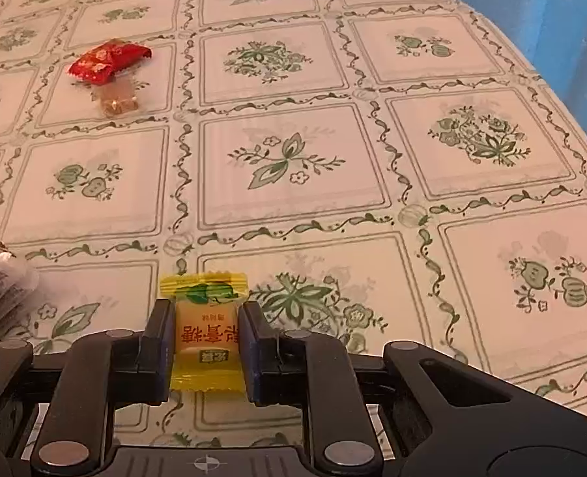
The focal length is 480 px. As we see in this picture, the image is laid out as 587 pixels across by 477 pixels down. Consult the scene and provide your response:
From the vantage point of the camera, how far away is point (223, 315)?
14.0cm

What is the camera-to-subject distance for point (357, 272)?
0.636ft

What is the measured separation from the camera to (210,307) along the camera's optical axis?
14.3 cm

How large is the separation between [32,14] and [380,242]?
14.41 inches

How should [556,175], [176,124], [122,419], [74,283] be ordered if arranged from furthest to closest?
[176,124]
[556,175]
[74,283]
[122,419]

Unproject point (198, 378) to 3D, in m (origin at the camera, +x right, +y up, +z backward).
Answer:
(-0.026, -0.041, -0.135)

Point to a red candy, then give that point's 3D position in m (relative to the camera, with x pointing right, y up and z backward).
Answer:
[108,60], at (-0.114, 0.112, -0.275)

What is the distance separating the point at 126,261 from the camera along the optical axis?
20.0cm

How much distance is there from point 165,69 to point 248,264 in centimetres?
15.8

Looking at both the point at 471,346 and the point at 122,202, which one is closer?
the point at 471,346

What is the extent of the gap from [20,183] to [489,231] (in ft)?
0.769

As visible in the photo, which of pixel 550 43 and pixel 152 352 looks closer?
pixel 152 352

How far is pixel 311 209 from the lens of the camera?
214 millimetres

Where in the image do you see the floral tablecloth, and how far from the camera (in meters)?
(338,150), 0.236 meters

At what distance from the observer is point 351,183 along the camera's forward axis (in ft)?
0.729

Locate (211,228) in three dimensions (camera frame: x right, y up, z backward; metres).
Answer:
(-0.035, 0.004, -0.209)

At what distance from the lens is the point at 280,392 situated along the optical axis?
9.6cm

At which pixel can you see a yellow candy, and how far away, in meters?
[206, 332], 0.136 meters

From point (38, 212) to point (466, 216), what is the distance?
0.666 ft

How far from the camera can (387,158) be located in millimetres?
231

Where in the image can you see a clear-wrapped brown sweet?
(120, 98)
